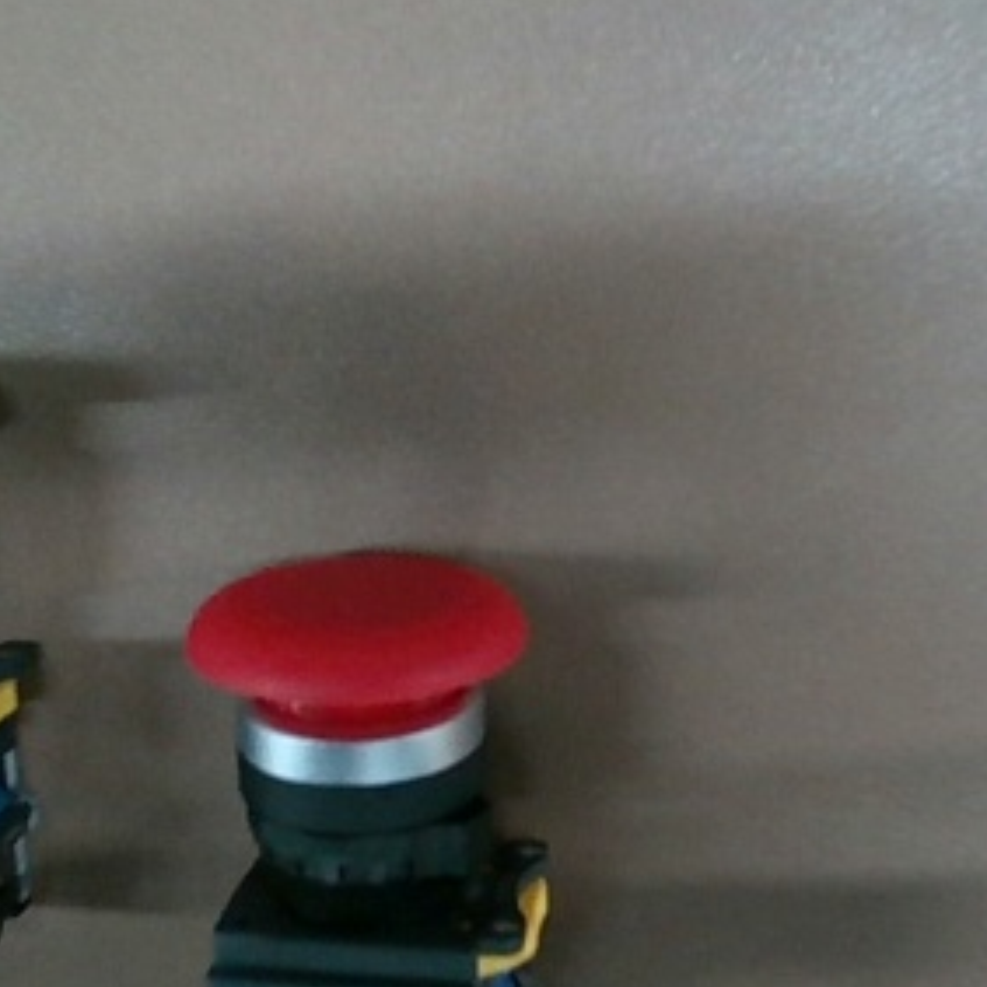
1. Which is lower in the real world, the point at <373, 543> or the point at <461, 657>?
The point at <373, 543> is lower.
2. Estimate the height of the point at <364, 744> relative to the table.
Its height is 2.7 cm.
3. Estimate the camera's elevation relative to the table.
It's 16.7 cm up.
